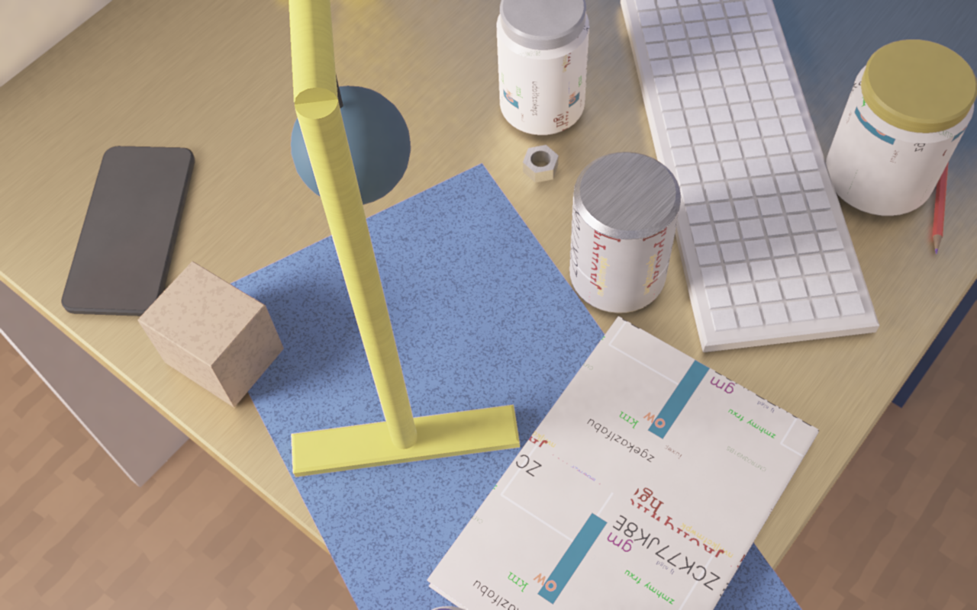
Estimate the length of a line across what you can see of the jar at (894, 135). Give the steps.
True size ≈ 13.5 cm
Edge pixels: (858, 208), (940, 45)
Apparent size = √((940 - 858)² + (208 - 45)²) = 182 px
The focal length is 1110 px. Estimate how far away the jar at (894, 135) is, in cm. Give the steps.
Distance = focal length × true size / apparent size = 1110 × 13.5 / 182 = 82.3 cm
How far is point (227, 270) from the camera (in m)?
0.873
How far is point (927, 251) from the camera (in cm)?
85.7
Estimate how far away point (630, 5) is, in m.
0.979
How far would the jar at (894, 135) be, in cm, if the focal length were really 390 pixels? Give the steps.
Distance = focal length × true size / apparent size = 390 × 13.5 / 182 = 28.9 cm
